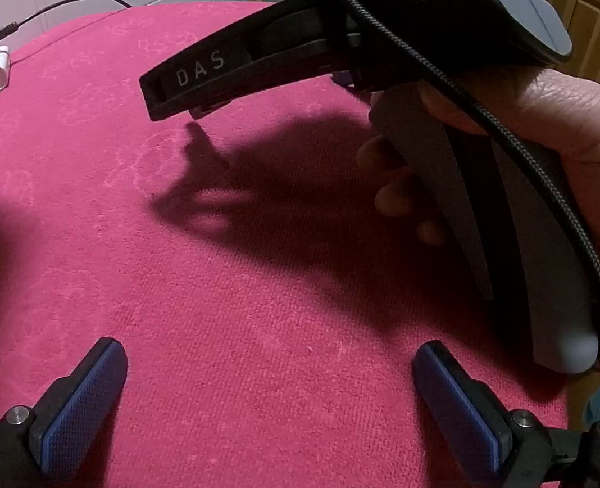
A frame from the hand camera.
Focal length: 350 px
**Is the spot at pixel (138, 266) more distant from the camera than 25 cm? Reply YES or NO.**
NO

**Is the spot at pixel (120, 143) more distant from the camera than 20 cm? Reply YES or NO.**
NO

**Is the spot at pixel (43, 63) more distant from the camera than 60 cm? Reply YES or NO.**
NO

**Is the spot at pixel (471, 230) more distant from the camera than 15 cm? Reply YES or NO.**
NO

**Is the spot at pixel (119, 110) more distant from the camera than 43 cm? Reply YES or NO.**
NO

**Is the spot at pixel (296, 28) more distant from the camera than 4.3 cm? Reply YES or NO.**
YES

